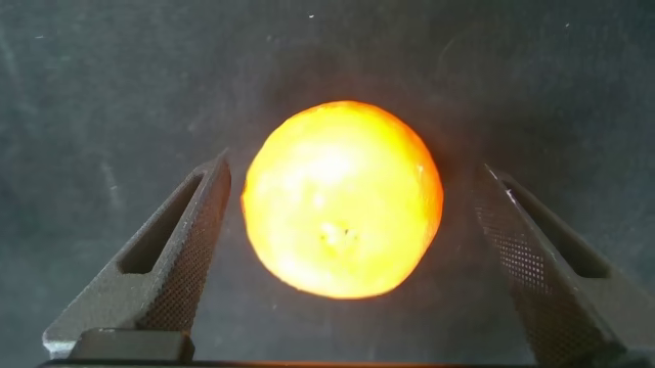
Depth of the point at column 233, row 293 from the viewer (m)? Return JSON.
Answer: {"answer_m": 0.187}
the depth at the point at column 267, row 66 (m)? Return JSON.
Answer: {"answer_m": 0.132}
farther from camera: the point at column 222, row 17 or the point at column 186, row 258? Return JSON.
Answer: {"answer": "point at column 222, row 17"}
Compute the depth of the point at column 156, row 257 in camera coordinates. Give it in m. Return JSON.
Answer: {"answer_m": 0.088}
Estimate how far from the lens the point at column 217, row 254 is. Give it in m. Return JSON.
Answer: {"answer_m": 0.177}
